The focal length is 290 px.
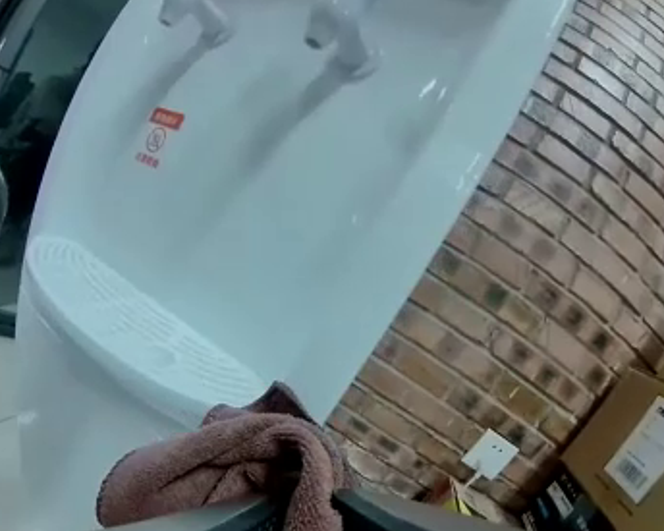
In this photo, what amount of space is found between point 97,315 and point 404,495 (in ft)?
2.129

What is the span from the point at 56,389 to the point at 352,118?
29.6 cm

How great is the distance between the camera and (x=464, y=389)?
488 mm

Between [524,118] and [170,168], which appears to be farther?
[524,118]

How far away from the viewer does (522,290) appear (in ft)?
1.581

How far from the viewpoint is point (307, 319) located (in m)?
0.151

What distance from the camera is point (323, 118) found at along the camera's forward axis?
0.166m

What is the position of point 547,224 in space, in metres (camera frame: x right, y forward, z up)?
(0.386, 0.480, 0.091)

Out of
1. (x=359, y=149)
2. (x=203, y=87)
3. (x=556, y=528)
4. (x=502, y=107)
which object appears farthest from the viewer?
(x=556, y=528)

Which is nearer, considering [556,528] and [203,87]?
[203,87]

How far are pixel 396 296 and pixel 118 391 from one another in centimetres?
18.2

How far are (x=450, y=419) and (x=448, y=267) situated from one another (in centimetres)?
29.0

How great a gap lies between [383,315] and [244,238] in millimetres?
94

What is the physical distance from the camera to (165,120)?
0.630 feet

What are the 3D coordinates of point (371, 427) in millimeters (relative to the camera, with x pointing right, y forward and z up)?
(84, 520, -320)

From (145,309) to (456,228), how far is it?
0.498 metres

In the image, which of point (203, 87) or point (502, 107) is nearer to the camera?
point (502, 107)

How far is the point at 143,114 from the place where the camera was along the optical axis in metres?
0.197

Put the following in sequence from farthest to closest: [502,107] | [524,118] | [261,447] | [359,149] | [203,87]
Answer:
[524,118]
[203,87]
[359,149]
[502,107]
[261,447]

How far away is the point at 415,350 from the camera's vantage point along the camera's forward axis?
51.6cm

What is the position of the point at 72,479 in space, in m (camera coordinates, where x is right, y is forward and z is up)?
(-0.250, 0.165, -0.185)

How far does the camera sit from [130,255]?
18.9cm

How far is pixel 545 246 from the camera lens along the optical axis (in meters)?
0.478
